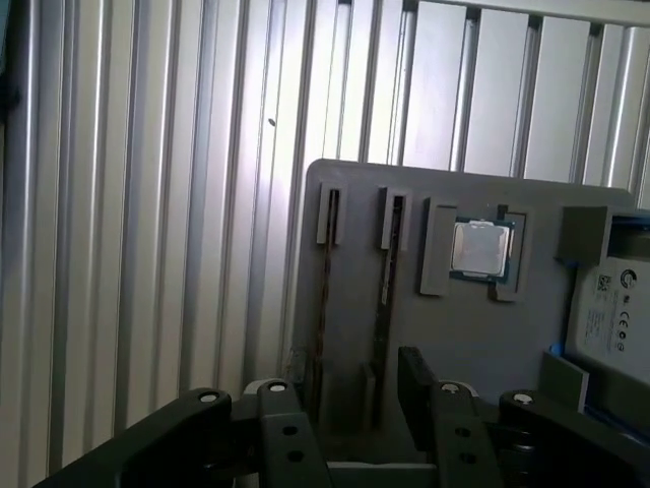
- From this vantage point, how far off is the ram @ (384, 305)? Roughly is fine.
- approx. 25 cm
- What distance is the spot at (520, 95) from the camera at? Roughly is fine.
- approx. 25 cm
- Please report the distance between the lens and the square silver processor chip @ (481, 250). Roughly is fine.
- approx. 24 cm
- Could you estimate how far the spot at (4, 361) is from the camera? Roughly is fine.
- approx. 25 cm
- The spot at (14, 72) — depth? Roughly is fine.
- approx. 24 cm
